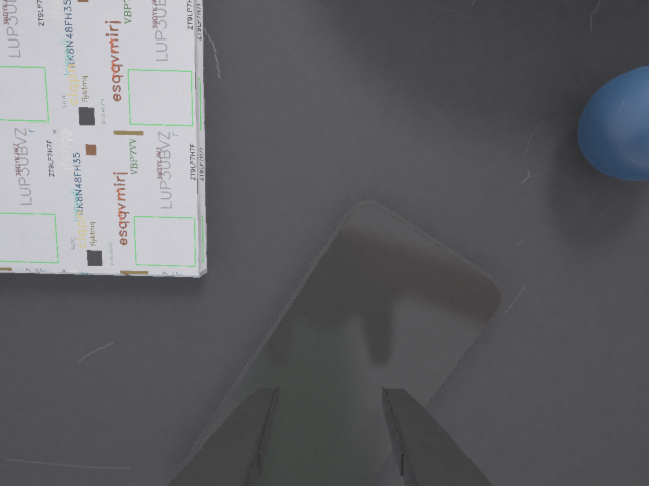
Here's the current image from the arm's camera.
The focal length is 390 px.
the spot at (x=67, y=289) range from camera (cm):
17
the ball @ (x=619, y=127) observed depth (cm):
13
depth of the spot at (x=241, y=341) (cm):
17
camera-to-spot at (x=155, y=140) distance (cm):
15
